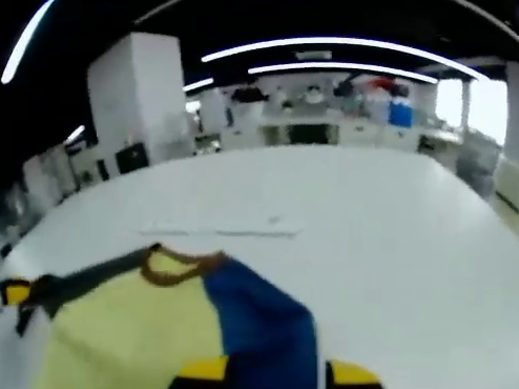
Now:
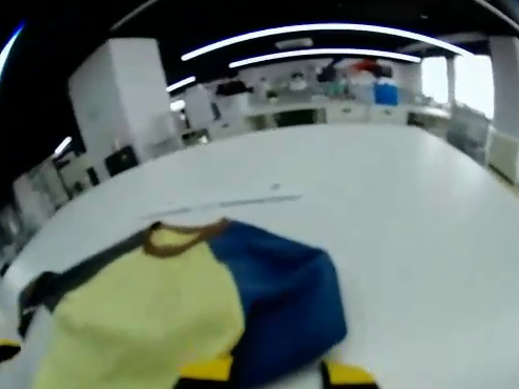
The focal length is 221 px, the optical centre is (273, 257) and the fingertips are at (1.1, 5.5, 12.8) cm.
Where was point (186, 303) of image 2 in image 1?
[175, 338]
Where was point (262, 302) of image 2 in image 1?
[243, 354]
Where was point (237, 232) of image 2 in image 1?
[231, 271]
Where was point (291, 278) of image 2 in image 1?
[273, 333]
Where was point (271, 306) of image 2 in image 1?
[253, 359]
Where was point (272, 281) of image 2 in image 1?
[256, 333]
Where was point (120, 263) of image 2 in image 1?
[118, 281]
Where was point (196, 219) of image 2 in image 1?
[195, 245]
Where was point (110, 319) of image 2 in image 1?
[106, 340]
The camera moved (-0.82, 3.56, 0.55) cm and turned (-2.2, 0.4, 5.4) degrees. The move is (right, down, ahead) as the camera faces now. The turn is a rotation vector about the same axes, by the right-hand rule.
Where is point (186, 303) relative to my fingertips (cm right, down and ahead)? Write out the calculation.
In image 1: (175, 338)
Lens distortion: too large to triangulate
Depth ≈ 16.7 cm
Right of the camera ≈ -7.1 cm
Down from the camera ≈ 3.7 cm
From the fingertips = (right, down, depth) − fingertips = (-7.1, 3.7, 16.7) − (1.1, 5.5, 12.8) = (-8.2, -1.8, 3.9) cm
Between the fingers? no
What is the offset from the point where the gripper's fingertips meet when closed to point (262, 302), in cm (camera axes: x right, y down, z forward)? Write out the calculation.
In image 1: (243, 354)
Lens distortion: too large to triangulate
Depth ≈ 13.7 cm
Right of the camera = (x − centre x) × depth / focal length = (262 − 273) × 13.7 / 221 = -0.7 cm
Down from the camera = (y − centre y) × depth / focal length = (302 − 257) × 13.7 / 221 = 2.8 cm
From the fingertips = (right, down, depth) − fingertips = (-0.7, 2.8, 13.7) − (1.1, 5.5, 12.8) = (-1.8, -2.7, 0.9) cm
Between the fingers? no
